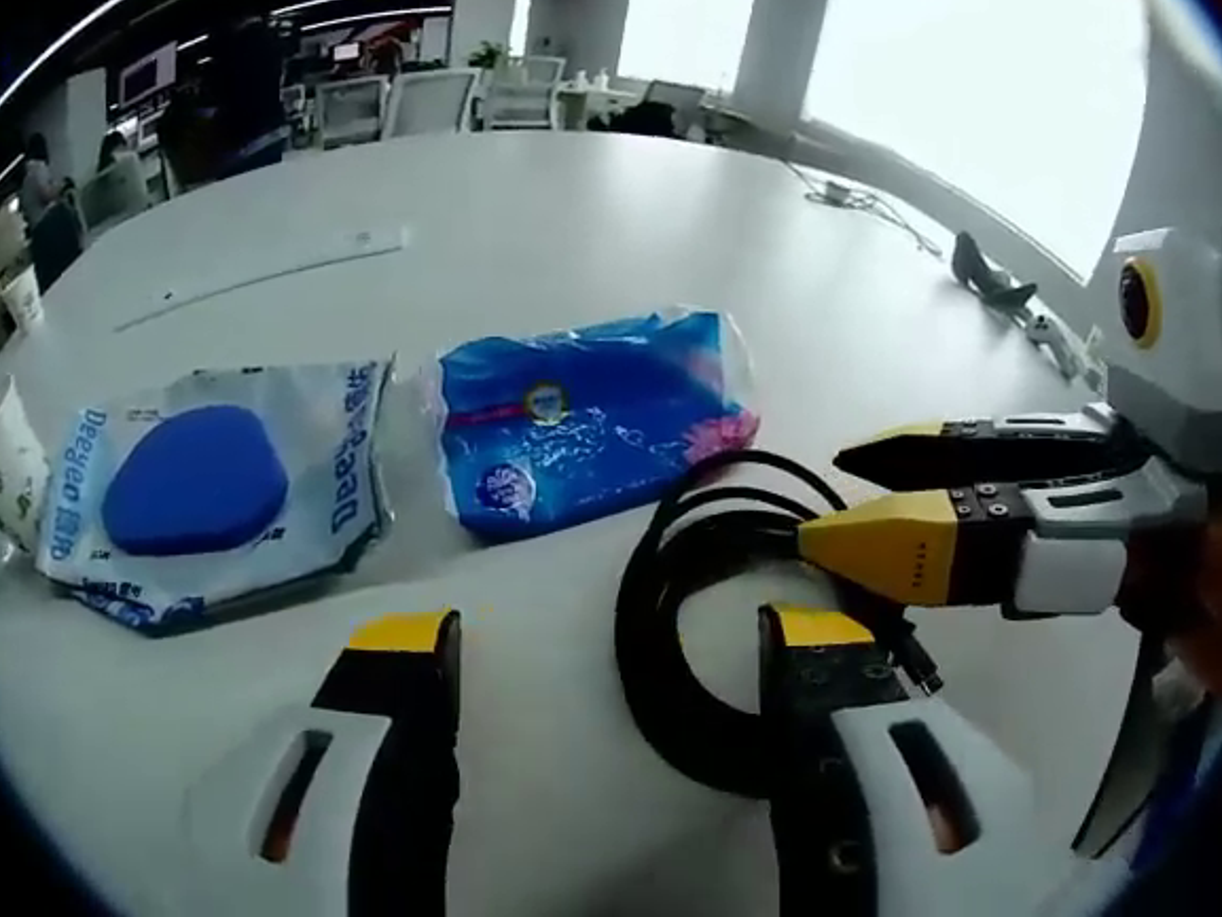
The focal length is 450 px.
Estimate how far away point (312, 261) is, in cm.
29.1
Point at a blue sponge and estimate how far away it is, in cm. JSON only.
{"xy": [217, 483], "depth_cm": 13.3}
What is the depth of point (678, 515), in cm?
16.5
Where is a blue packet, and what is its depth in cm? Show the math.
Pixel: (596, 420)
Edges: (579, 329), (611, 513)
Size in pixels = √((611 − 579)² + (513 − 329)²) = 187 px
Actual size ≈ 7.8 cm
Distance from the camera = focal length × actual size ÷ size in pixels = 450 × 7.8 ÷ 187 = 18.8 cm
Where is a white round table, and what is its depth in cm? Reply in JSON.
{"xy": [574, 219], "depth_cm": 38.5}
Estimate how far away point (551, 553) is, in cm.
15.4
